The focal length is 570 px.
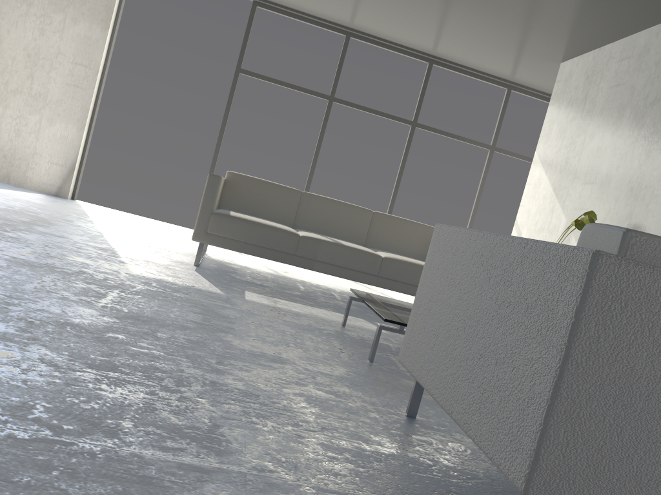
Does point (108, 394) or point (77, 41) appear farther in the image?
point (77, 41)

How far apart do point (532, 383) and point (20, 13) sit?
607 centimetres

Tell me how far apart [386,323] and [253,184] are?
1.51m

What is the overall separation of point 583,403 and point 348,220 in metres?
3.41

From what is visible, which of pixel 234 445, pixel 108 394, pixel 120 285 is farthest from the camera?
pixel 120 285

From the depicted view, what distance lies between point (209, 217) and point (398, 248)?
153 cm

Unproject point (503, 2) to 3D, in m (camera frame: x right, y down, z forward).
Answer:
(1.36, -1.93, 4.49)

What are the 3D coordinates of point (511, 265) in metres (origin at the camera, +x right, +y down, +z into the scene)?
(0.38, 0.04, 1.21)

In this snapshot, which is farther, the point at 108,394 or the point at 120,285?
the point at 120,285

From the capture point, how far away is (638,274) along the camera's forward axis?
0.96 m

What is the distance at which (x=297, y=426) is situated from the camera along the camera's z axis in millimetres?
1436

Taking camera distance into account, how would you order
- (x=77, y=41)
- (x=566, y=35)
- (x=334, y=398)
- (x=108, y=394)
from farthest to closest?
(x=77, y=41), (x=566, y=35), (x=334, y=398), (x=108, y=394)

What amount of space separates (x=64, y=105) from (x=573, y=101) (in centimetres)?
477

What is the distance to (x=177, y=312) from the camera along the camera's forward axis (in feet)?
7.45

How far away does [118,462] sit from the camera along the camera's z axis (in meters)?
1.04

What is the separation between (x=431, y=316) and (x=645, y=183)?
3.03 m

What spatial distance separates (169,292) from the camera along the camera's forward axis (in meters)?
2.62

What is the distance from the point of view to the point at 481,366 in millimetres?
1222

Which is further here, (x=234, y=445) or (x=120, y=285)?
(x=120, y=285)

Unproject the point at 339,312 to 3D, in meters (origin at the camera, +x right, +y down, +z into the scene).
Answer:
(0.05, 0.38, 3.31)

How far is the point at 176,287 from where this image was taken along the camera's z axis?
278cm

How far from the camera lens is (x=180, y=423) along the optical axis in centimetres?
127

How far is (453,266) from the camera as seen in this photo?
1.51 metres
